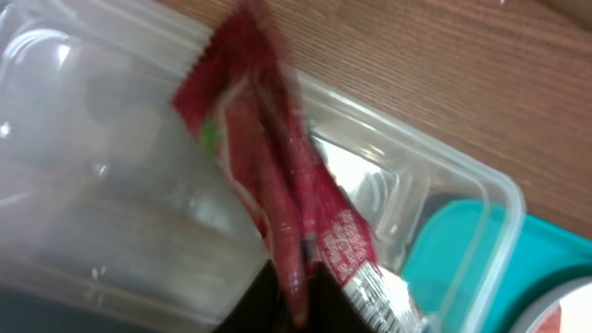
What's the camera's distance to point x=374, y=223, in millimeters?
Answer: It's 236 millimeters away.
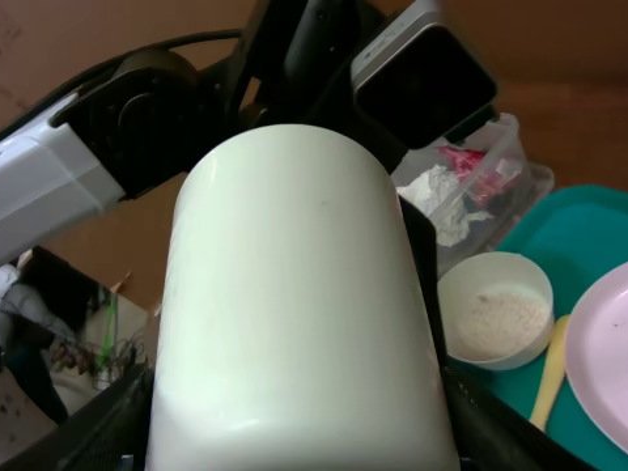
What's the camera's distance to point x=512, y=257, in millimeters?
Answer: It's 423 millimeters away.
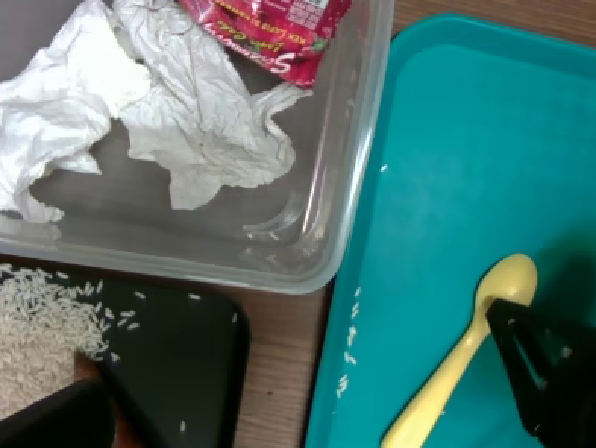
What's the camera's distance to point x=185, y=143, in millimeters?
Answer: It's 288 millimeters away.
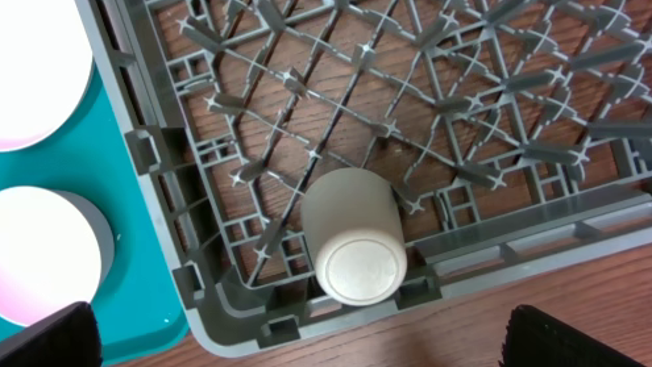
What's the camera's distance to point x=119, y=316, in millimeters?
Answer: It's 395 millimeters away.
